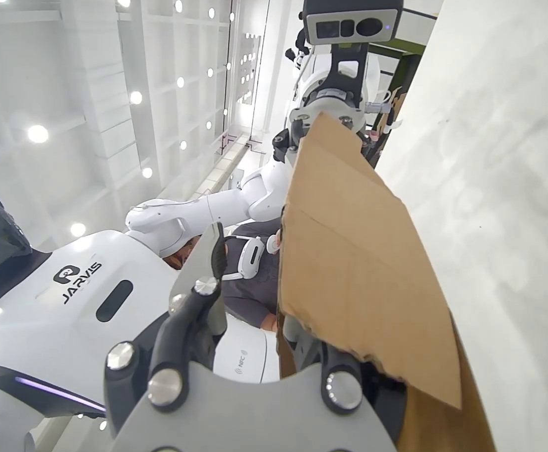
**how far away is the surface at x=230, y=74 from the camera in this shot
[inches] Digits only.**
277.8

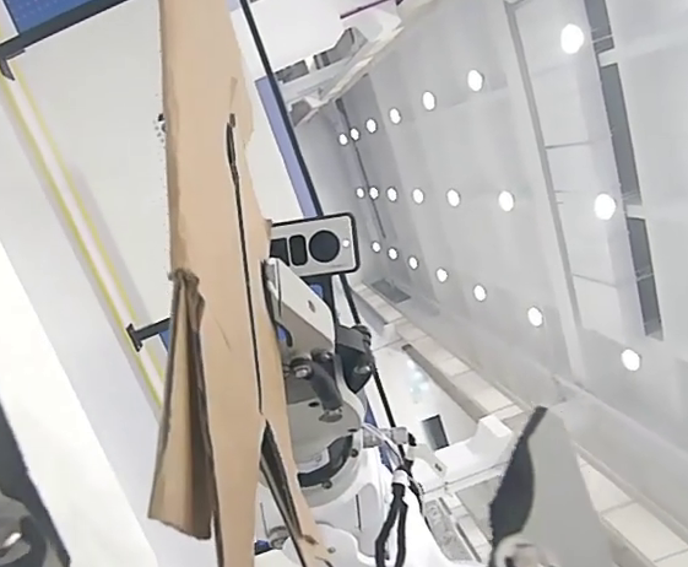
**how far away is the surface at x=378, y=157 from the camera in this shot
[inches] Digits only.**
293.6

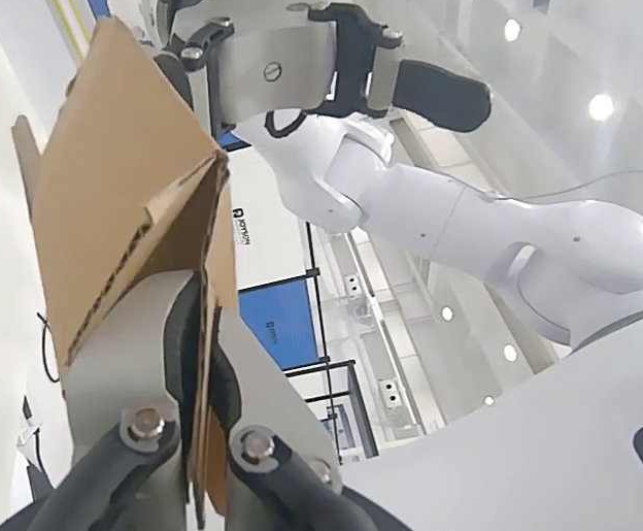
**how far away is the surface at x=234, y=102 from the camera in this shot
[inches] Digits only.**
9.0

